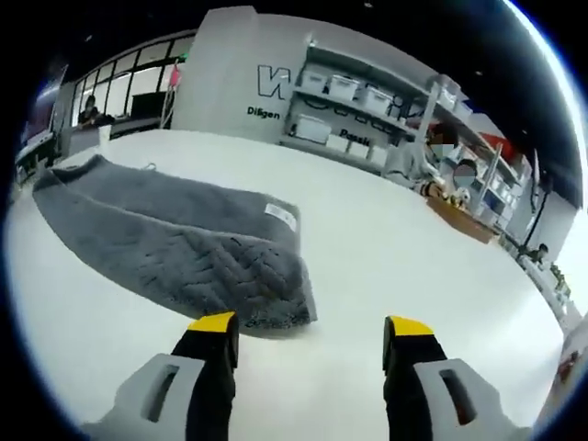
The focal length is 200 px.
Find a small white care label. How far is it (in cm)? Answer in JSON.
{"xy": [274, 210], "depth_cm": 26.6}
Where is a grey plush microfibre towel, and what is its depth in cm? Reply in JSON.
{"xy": [197, 247], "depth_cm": 17.1}
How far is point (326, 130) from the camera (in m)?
2.004
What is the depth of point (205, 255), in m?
0.165
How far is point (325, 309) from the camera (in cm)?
17.2
